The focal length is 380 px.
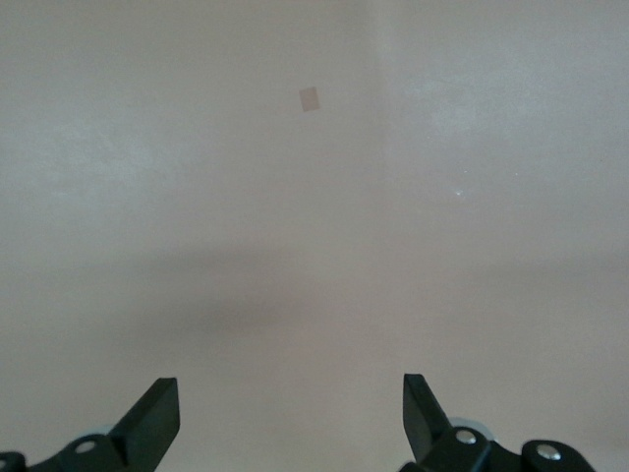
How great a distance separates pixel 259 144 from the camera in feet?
1.759

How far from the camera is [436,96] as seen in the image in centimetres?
51.5

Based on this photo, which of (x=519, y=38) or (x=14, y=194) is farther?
(x=14, y=194)

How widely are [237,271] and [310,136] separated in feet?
0.738

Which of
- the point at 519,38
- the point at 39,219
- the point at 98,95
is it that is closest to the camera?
the point at 519,38

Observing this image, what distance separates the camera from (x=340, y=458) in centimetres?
62.0

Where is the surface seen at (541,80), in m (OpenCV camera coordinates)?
(0.299, -0.214, 0.505)

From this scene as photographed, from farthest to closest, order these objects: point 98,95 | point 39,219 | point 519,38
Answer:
point 39,219 → point 98,95 → point 519,38

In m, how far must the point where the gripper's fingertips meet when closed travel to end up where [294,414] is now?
0.496

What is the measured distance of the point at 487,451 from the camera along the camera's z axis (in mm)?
100

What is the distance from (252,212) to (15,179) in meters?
0.357

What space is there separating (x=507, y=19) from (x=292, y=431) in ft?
2.218

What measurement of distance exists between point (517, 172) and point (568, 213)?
9.6 centimetres

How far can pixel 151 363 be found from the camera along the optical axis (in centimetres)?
60.4

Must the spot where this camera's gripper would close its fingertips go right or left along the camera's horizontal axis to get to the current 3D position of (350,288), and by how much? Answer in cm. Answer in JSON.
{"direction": "right", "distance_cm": 5.9}

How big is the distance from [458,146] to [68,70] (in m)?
0.555

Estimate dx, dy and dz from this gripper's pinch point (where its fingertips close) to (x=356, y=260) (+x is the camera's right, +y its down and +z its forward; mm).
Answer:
(67, -33, 395)

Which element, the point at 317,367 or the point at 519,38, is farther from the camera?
the point at 317,367

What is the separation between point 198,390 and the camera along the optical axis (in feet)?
1.999

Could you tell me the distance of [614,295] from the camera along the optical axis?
552mm

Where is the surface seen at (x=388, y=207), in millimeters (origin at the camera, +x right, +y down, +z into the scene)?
(101, -46, 544)

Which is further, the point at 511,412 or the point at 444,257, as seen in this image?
the point at 511,412

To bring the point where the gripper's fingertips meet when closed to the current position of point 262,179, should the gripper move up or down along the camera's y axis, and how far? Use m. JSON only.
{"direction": "up", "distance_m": 0.149}

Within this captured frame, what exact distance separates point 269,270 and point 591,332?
1.601ft

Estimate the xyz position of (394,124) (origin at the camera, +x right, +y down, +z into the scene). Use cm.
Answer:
(10.6, -16.0, 52.4)

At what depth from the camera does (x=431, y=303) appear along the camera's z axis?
56.6 cm

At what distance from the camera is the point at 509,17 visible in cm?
49.4
